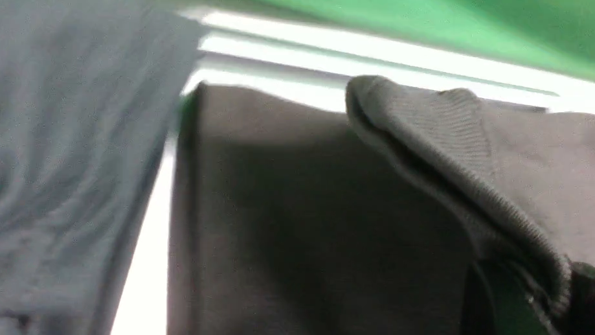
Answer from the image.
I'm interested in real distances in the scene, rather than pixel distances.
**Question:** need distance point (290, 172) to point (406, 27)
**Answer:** About 2.9 inches.

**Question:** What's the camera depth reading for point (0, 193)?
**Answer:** About 4.2 inches.

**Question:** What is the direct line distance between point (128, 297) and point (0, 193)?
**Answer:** About 2.4 inches.

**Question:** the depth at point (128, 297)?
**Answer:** About 6.2 inches.

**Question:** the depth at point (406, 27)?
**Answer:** About 8.5 inches.

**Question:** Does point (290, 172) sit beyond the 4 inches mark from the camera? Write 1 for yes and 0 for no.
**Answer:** 1

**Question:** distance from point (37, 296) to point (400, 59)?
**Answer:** About 6.3 inches.

